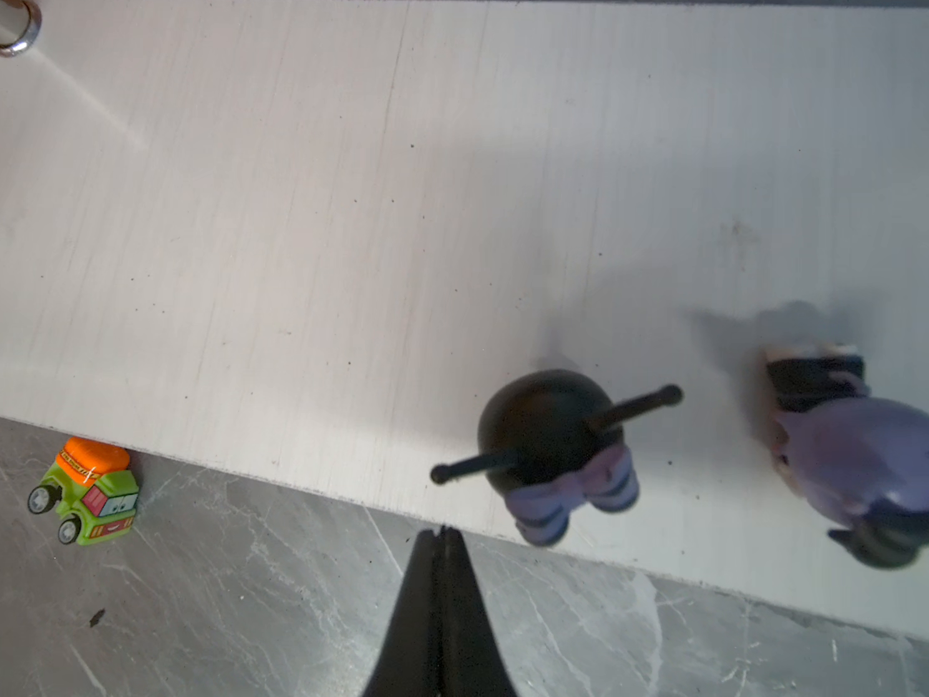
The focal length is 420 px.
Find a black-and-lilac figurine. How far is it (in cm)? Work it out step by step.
Pixel: (883, 469)
Opposite edges: (836, 542), (914, 408)
Size in pixels = √((914 − 836)² + (542 − 408)²) = 155 px
Actual size ≈ 3.7 cm
Depth = focal length × actual size / size in pixels = 420 × 3.7 / 155 = 10.0 cm
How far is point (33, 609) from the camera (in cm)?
23.5
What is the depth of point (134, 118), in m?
0.199
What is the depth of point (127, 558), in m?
0.232
